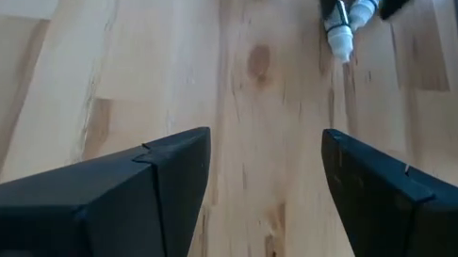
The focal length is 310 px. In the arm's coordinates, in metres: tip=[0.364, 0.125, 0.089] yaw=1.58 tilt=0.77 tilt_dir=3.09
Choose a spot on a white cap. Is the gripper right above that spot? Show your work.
White cap: pixel (339, 35)
Going straight down, the gripper lands at: (248, 175)
Gap right in the picture ≈ 0.066 m
Gap up in the picture ≈ 0.097 m
Picture right, in the arm's axes = (cos(yaw), sin(yaw)) = (cos(1.58), sin(1.58)) = (-0.009, 1.000)
Picture up, in the arm's axes = (-sin(yaw), cos(yaw)) = (-1.000, -0.009)
Move = gap right × picture right + gap up × picture up = 0.066 × (-0.009, 1.000) + 0.097 × (-1.000, -0.009) = (-0.098, 0.065) m
Target = tip + move = (0.364, 0.125) + (-0.098, 0.065) = (0.266, 0.190) m
Distance to move = √((-0.098)² + 0.065²) = 0.118 m
Lined up (within 0.02 m)? 0.118 ≥ 0.02, so no
